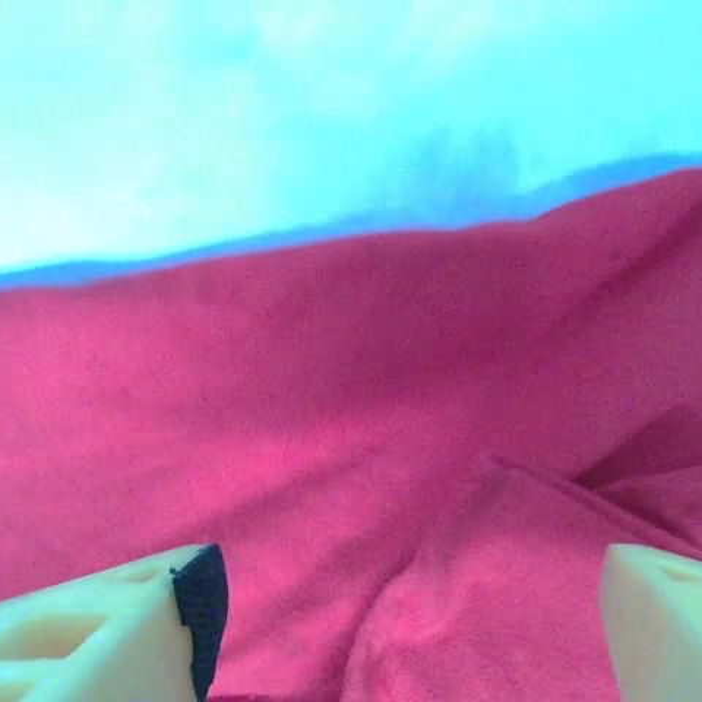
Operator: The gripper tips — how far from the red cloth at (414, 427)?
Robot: 6.9 cm
